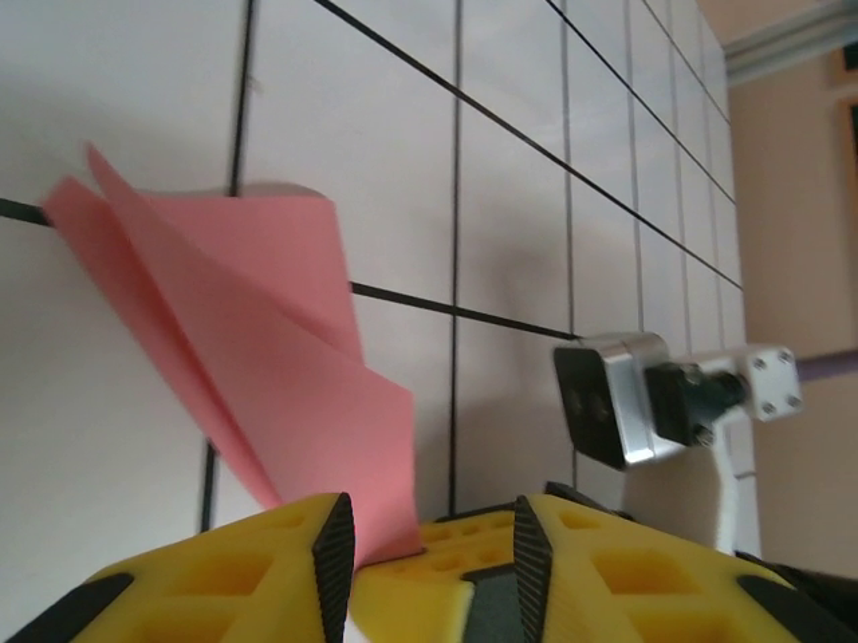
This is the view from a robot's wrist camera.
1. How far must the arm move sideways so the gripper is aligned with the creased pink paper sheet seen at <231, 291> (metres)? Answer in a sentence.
Compared with the fingertips, the creased pink paper sheet seen at <231, 291> sits off to the side by 0.057 m left.
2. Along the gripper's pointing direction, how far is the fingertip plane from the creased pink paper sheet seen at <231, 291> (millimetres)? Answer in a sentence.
The approach depth from the fingertips to the creased pink paper sheet seen at <231, 291> is about 70 mm.
